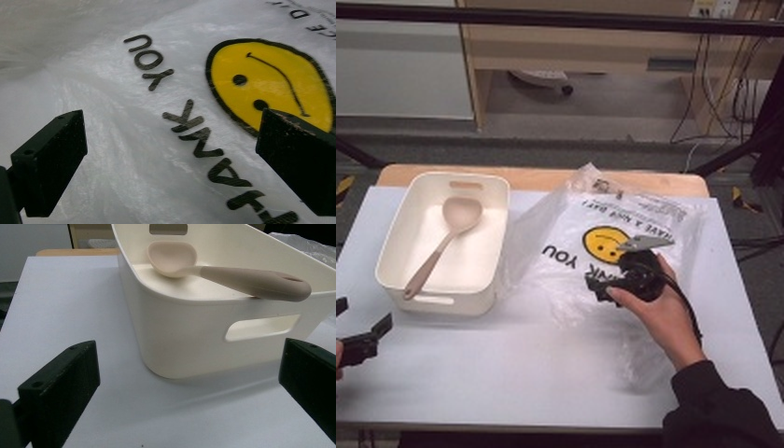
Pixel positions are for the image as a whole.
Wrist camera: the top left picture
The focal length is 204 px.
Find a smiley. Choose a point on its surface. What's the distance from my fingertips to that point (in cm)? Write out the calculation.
Where the fingertips would meet: at (168, 123), depth ~ 11.2 cm
Smiley: at (271, 84), depth ~ 18.2 cm
Forward = object depth - fingertip depth = 18.2 - 11.2 = 7.0 cm
Right of the fingertips ~ 10.0 cm
Down from the fingertips ~ -3.1 cm
Straight-line distance = sqrt(forward**2 + right**2 + down**2) = sqrt(7.0**2 + 10.0**2 + (-3.1)**2) = 12.6 cm
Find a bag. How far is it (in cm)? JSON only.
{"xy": [141, 154], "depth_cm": 15.2}
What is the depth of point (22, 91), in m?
0.201
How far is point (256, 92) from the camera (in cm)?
17.8
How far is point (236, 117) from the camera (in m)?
0.166
